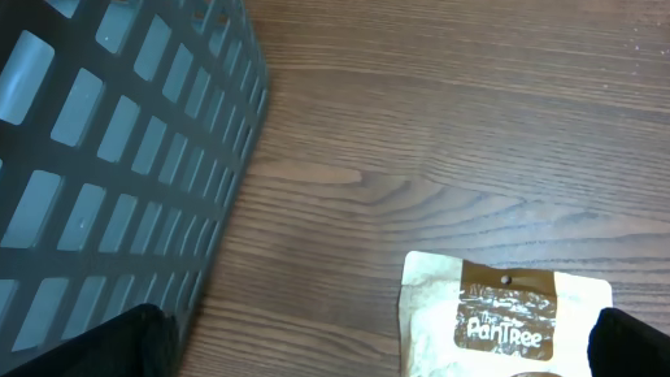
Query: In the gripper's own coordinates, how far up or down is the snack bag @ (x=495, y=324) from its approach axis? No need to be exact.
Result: Down by 16 cm
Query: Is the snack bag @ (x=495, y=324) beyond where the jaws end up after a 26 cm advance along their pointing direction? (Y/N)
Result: N
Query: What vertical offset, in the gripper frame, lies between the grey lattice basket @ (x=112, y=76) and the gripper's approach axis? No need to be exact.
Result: Up by 4 cm
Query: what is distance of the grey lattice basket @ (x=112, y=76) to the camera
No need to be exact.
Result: 16 cm
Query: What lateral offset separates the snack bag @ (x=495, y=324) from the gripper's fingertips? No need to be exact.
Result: Right by 9 cm
